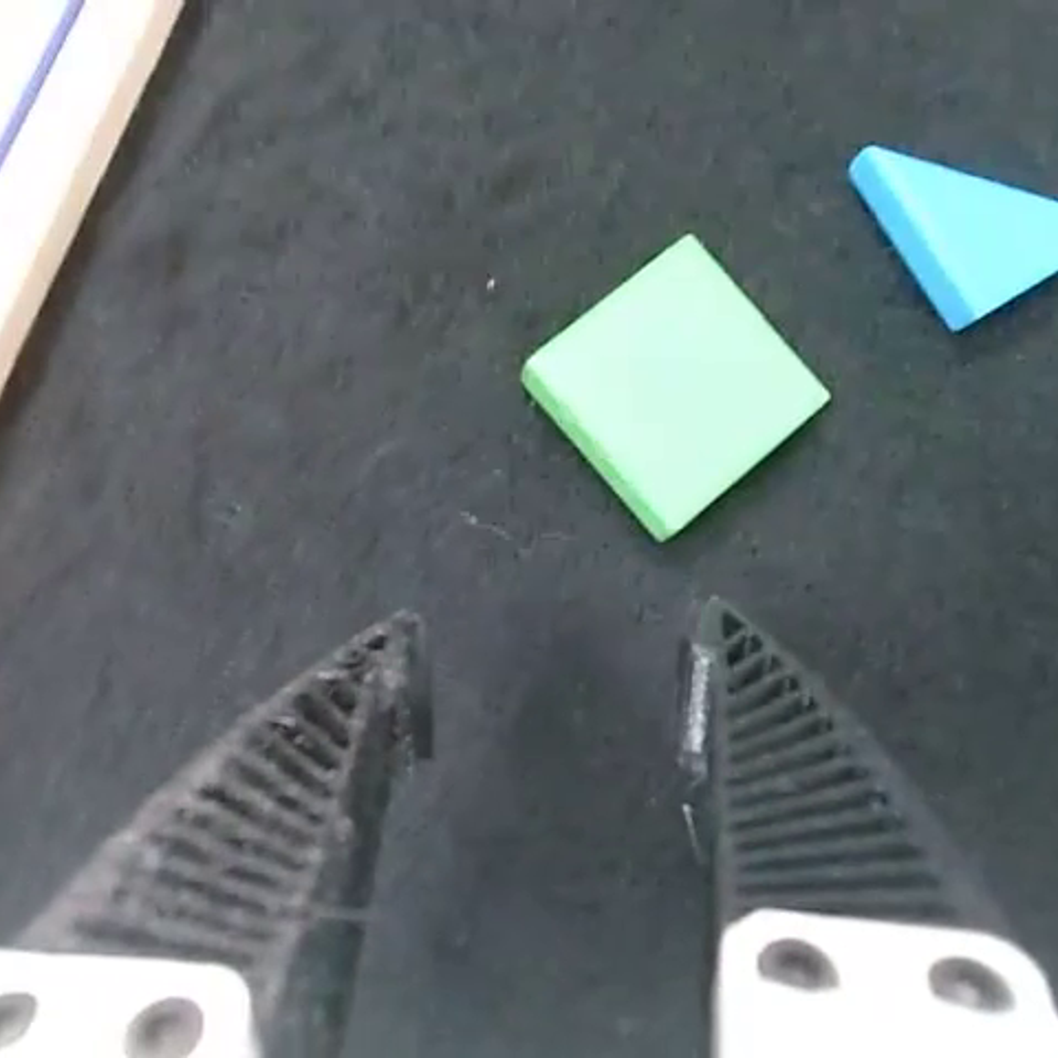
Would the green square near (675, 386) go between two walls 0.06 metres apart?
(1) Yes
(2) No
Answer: 1
